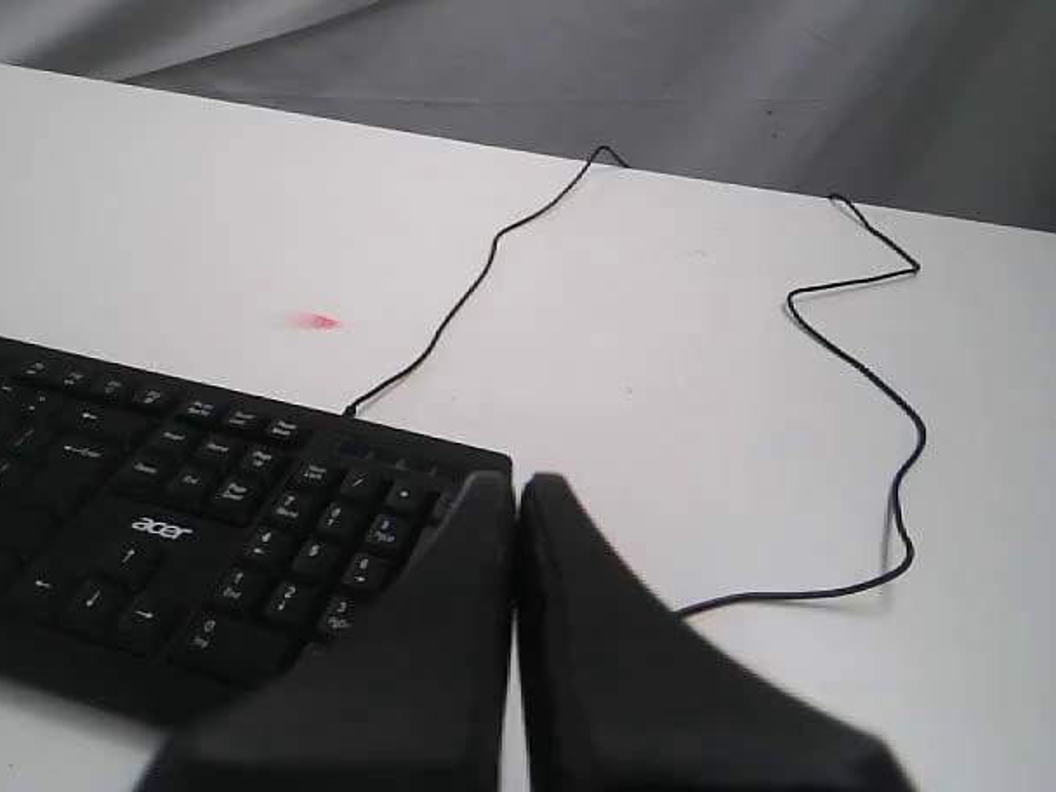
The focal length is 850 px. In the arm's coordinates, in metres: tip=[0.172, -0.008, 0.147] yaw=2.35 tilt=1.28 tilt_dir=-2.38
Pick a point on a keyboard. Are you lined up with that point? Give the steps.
Keyboard: at (178, 516)
Where the gripper would land if it went straight down: below the image
Error right in the image ≈ -0.113 m
Error up in the image ≈ 0.141 m
Image right, in the arm's axes = (cos(yaw), sin(yaw)) = (cos(2.35), sin(2.35)) = (-0.703, 0.711)
Image up, in the arm's axes = (-sin(yaw), cos(yaw)) = (-0.711, -0.703)
Move = error right · image right + error up · image up = -0.113 · (-0.703, 0.711) + 0.141 · (-0.711, -0.703) = (-0.021, -0.179) m
New position = tip + move = (0.172, -0.008) + (-0.021, -0.179) = (0.151, -0.187) m
Distance to move = √((-0.021)² + (-0.179)²) = 0.180 m
Lined up (within 0.02 m)? 0.180 ≥ 0.02, so no
